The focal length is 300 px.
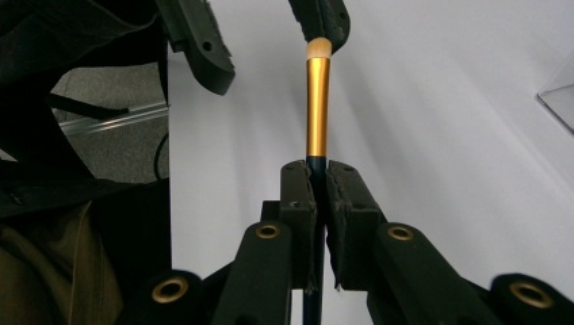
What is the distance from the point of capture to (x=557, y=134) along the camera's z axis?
22.3 centimetres

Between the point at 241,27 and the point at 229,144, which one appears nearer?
the point at 229,144

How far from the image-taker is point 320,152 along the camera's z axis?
91 millimetres

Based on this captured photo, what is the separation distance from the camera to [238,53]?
318 millimetres

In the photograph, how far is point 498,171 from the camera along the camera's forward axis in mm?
212

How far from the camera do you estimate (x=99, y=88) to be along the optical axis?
128.0cm

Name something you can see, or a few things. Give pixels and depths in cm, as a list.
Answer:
- makeup brush (316,102): 8.8 cm

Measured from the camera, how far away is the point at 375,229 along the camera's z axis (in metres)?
0.071

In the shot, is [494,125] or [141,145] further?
[141,145]

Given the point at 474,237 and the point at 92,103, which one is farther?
the point at 92,103

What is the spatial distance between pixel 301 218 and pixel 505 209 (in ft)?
0.624

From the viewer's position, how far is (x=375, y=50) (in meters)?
0.297

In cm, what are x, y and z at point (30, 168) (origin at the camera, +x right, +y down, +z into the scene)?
(-29.8, 0.7, 33.9)

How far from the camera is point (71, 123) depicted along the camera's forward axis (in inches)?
47.35

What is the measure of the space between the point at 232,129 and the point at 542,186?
0.239m

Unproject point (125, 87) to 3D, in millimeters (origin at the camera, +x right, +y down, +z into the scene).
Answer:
(-693, -323, 1256)

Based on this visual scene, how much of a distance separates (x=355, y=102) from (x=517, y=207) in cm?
14.3

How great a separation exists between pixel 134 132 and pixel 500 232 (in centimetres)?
120.1
